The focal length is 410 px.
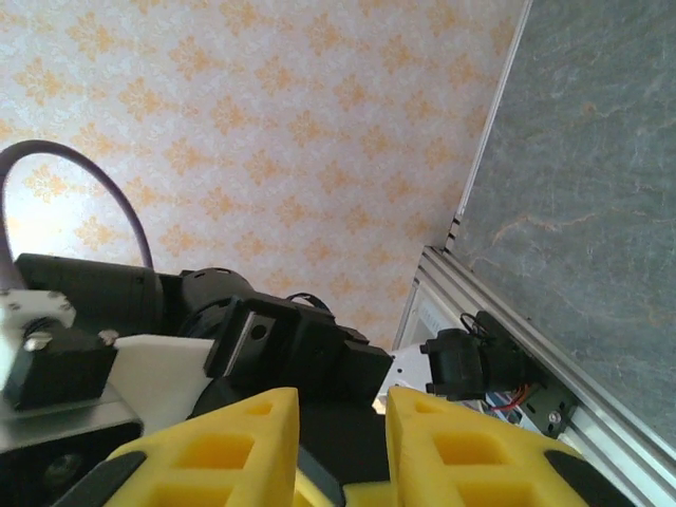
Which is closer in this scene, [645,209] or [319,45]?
[645,209]

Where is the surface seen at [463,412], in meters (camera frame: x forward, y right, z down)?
(0.076, 0.022, 0.030)

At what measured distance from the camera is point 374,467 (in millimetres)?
115

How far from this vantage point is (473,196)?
696mm

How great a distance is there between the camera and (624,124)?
44.8 cm

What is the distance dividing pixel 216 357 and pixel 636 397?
1.483ft

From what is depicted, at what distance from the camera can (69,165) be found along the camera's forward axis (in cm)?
60.2

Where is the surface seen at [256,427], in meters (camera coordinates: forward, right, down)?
(0.071, -0.015, 0.031)

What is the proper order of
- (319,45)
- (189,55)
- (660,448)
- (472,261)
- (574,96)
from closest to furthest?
(660,448), (574,96), (189,55), (319,45), (472,261)

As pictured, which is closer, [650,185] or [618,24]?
[650,185]

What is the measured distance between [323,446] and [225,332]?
5.1 centimetres

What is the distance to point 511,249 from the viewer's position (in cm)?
60.1

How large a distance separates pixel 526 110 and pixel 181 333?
1.887ft

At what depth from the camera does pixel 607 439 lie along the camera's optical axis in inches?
17.32

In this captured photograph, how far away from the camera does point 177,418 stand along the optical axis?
0.14 meters

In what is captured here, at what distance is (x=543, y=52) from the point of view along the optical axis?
1.867 ft

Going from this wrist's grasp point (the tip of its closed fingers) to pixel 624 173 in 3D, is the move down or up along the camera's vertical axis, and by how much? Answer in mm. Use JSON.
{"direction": "up", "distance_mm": 118}

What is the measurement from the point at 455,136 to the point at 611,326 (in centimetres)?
43.0

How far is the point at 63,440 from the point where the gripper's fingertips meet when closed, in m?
0.07

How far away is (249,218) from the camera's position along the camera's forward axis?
0.71 m

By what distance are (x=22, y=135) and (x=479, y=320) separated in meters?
0.72

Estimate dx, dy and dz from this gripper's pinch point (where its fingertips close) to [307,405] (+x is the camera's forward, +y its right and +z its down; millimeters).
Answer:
(54, -13, 20)

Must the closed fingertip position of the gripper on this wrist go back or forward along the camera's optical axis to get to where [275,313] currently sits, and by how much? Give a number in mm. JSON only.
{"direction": "forward", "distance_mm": 56}

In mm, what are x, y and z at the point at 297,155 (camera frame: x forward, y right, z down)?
(689, -75, -157)

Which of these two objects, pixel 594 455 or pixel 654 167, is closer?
pixel 654 167

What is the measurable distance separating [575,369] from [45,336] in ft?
1.74

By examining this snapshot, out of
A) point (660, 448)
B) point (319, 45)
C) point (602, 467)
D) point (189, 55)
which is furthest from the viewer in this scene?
point (319, 45)
